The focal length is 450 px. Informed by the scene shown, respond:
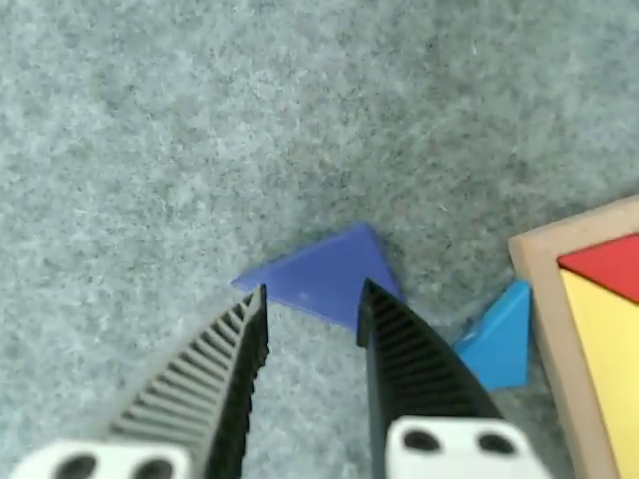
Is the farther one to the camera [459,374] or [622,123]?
[622,123]

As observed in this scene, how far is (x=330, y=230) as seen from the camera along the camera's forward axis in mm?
147

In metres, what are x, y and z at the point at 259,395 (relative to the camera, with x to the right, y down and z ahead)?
(-0.016, 0.053, 0.151)

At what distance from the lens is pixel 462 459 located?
0.231 feet

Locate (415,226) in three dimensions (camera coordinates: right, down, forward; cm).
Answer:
(3.5, -0.3, 14.8)

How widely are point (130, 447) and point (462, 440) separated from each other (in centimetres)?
5.3

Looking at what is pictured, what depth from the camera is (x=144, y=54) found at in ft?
0.46

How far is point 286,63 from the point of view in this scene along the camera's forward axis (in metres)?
0.14

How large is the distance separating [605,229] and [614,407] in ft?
0.18

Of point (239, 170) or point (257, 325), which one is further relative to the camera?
point (239, 170)

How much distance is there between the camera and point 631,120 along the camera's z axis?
0.495 feet

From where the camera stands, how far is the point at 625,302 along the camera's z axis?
0.14 metres

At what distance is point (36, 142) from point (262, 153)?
0.226 feet

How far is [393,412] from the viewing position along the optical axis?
0.271ft

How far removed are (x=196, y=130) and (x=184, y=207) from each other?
0.080 ft

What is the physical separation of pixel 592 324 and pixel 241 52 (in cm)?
13.6

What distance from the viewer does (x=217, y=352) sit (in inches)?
3.83

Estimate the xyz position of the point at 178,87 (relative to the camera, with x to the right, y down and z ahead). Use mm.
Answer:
(-40, -46, 141)

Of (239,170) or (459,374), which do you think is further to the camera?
(239,170)

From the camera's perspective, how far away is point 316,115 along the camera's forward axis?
14.5cm
